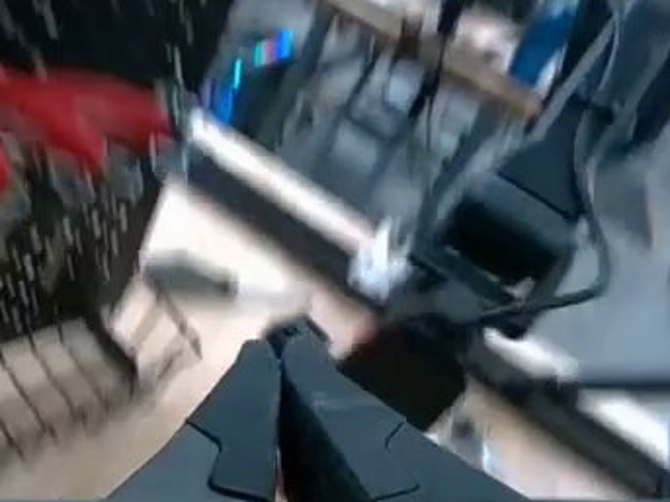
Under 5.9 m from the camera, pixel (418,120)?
Yes.
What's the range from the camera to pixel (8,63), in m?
0.276 m.
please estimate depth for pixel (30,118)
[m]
0.269 m.
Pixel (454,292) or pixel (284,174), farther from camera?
Pixel (284,174).
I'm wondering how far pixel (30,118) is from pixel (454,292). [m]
0.240 m.
